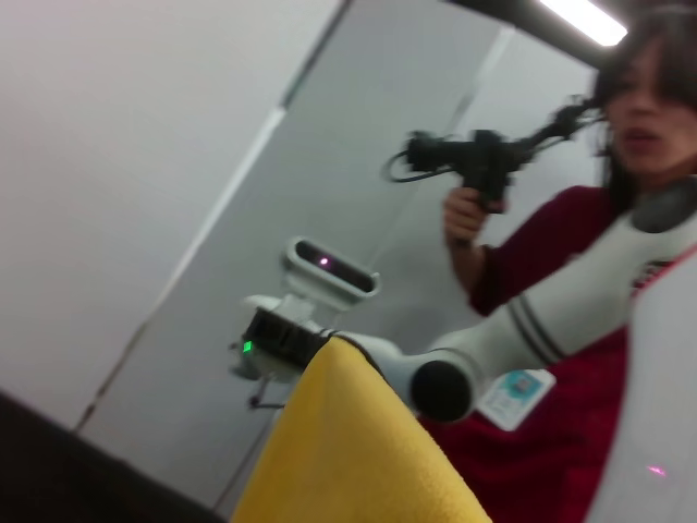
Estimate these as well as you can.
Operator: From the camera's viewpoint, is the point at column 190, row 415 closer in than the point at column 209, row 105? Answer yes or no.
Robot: no
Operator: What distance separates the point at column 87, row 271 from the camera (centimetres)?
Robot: about 85.4 cm
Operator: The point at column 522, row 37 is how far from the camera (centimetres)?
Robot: about 153.1 cm
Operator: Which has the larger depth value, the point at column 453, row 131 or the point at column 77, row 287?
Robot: the point at column 453, row 131
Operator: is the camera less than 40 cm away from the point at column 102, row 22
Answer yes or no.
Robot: no
